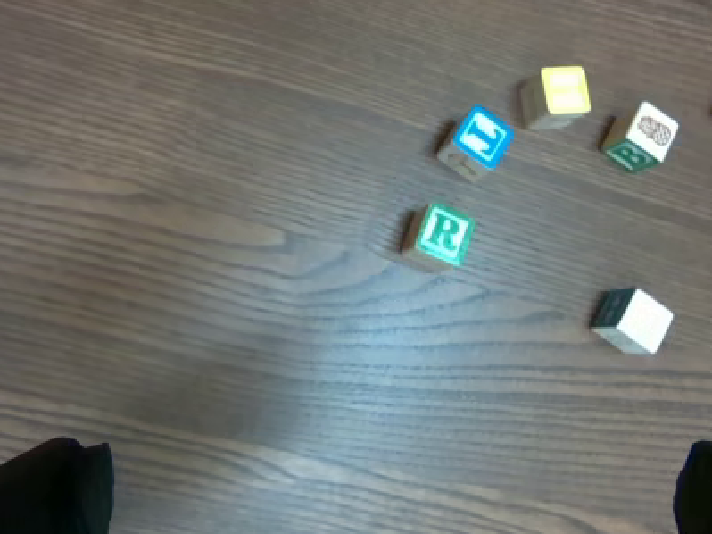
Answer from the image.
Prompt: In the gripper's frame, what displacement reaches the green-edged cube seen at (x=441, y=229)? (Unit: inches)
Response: It's 1.7 in right, 2.1 in down and 9.4 in forward.

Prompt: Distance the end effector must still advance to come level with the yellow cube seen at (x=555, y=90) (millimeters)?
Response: That'd be 302 mm.

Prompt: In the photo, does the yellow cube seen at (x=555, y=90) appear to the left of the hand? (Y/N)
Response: N

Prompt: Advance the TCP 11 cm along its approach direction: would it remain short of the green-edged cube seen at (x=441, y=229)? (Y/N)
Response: Y

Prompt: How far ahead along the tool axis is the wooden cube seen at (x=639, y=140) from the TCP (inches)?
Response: That'd be 11.8 in.

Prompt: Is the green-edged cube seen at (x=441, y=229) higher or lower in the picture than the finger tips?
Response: In the picture, the green-edged cube seen at (x=441, y=229) appears higher than the finger tips.

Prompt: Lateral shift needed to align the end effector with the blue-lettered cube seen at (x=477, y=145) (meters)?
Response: Looks like 0.065 m right.

